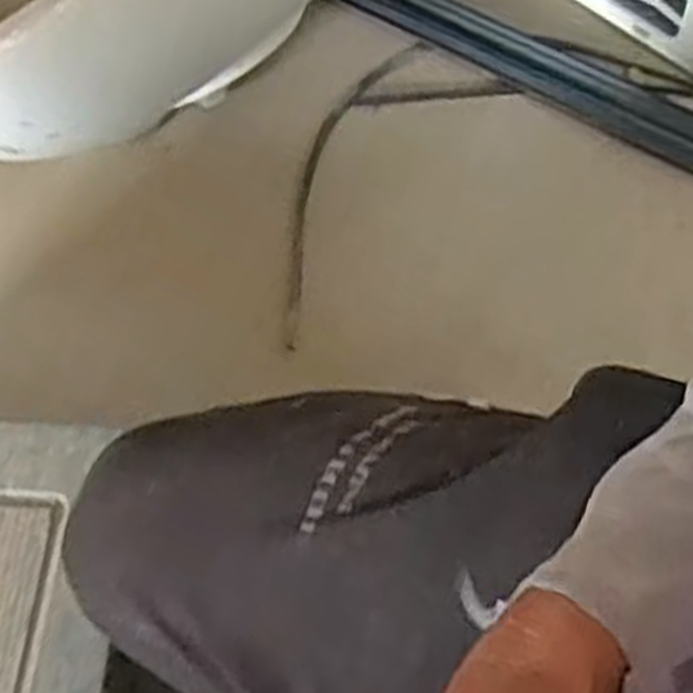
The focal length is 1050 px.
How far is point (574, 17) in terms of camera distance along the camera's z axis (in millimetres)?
931

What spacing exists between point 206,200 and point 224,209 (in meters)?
0.017

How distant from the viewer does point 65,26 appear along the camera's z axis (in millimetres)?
566

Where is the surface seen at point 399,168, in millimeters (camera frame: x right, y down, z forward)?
(45, -152, 880)

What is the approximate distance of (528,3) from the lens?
960mm

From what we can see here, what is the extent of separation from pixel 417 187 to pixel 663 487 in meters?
0.582

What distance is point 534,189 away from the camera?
865mm

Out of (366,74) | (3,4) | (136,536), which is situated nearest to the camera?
(136,536)

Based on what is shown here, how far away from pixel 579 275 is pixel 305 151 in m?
0.253

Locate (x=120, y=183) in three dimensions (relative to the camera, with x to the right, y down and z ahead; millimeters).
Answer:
(-187, -136, 867)

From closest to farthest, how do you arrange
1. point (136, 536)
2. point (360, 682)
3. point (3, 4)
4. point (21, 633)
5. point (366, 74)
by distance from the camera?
point (360, 682) < point (136, 536) < point (21, 633) < point (3, 4) < point (366, 74)

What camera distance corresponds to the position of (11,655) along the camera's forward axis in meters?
0.602

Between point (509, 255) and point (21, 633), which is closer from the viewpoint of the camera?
point (21, 633)

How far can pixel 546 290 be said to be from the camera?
0.837m

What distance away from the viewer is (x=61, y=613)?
23.97 inches

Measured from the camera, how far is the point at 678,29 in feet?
2.853

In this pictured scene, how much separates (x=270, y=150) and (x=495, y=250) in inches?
8.25

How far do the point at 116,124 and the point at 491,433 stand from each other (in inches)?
12.77

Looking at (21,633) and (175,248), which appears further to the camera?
(175,248)

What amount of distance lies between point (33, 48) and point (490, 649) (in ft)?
1.368

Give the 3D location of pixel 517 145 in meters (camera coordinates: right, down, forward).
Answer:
(0.145, -0.171, 0.874)

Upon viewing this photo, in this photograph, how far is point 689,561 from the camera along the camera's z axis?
12.04 inches

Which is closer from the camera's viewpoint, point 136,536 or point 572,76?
point 136,536
